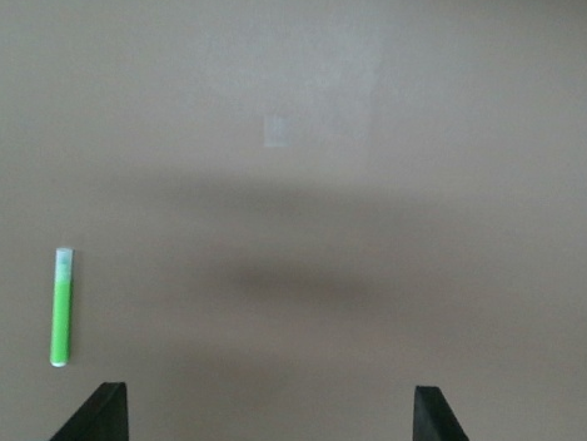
<question>gripper has to go right for the green pen at [59, 307]?</question>
<answer>No</answer>
<question>How far does the arm still need to advance before the fingertips are even with the green pen at [59, 307]? (in centimeters)</question>
<answer>In the gripper's forward direction, the gap from the tips to the green pen at [59, 307] measures 34.8 cm.</answer>
